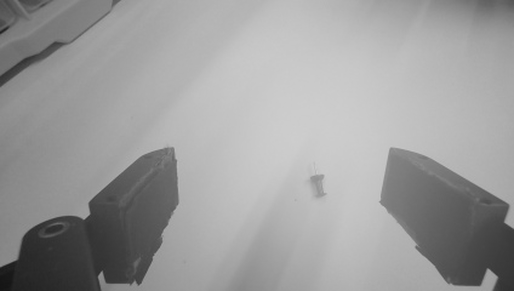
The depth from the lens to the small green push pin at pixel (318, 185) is 16.9 cm.
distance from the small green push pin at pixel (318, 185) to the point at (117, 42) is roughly 20.1 cm
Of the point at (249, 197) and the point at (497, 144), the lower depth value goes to the point at (249, 197).
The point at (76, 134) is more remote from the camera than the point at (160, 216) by 9.7 cm.
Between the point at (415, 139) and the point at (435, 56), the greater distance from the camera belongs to the point at (435, 56).
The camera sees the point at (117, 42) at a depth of 22.2 cm.
